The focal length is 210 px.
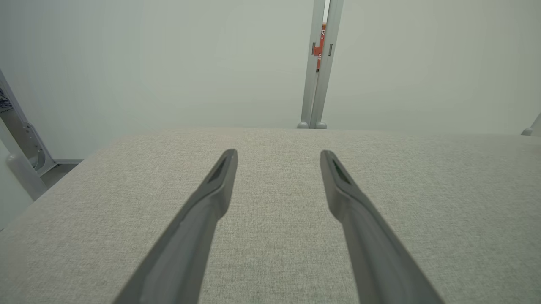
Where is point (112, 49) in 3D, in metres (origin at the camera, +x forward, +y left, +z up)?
(0.593, 0.470, 0.286)

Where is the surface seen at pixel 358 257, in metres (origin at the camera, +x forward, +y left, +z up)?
(0.064, -0.027, -0.035)

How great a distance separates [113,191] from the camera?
260mm

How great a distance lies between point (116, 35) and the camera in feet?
1.891

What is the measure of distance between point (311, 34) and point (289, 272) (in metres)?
0.624

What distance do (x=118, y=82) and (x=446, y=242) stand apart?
853mm

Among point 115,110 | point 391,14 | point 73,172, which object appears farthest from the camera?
point 115,110

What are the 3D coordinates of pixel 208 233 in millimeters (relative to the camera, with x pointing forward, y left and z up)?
(72, 22, -31)

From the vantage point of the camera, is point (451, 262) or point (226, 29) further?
point (226, 29)

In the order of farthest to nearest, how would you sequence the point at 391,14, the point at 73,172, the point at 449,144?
1. the point at 391,14
2. the point at 449,144
3. the point at 73,172

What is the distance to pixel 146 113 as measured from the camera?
2.312ft

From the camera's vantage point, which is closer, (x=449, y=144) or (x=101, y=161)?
(x=101, y=161)

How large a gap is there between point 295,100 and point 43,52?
0.795 metres

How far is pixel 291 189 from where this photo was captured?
10.23 inches

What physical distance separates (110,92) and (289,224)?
2.456 feet

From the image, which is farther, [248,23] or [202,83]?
[202,83]

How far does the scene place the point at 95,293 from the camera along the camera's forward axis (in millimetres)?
159

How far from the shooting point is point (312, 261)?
0.185 metres

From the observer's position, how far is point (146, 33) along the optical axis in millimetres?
580

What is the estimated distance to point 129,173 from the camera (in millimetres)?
290

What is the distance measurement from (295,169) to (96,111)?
76.1 cm

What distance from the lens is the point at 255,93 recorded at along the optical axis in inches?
27.17

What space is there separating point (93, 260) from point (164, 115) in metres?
0.606
